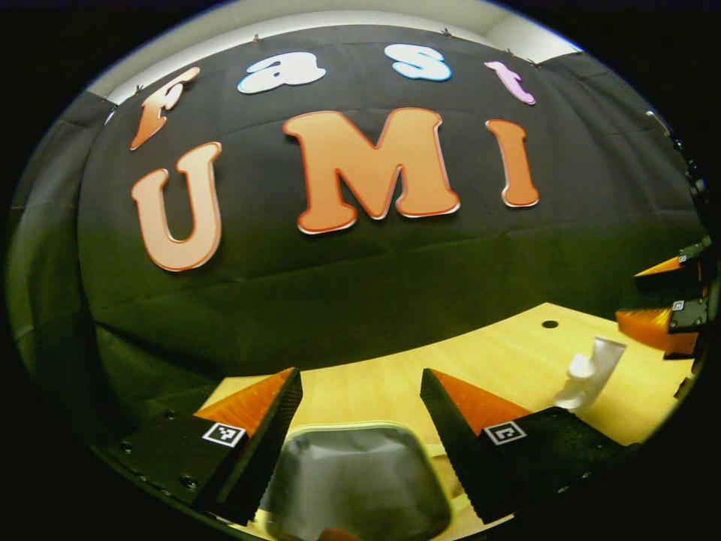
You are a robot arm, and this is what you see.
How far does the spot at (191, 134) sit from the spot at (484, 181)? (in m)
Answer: They're about 0.812m apart.
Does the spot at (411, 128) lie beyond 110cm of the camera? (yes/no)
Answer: No.
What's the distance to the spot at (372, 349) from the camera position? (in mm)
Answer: 621mm or so.
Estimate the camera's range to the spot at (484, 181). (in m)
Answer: It's 0.562m away.
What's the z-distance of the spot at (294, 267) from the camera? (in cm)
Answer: The camera is 53.2cm from the spot at (294, 267).
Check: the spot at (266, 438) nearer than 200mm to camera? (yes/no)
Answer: Yes.
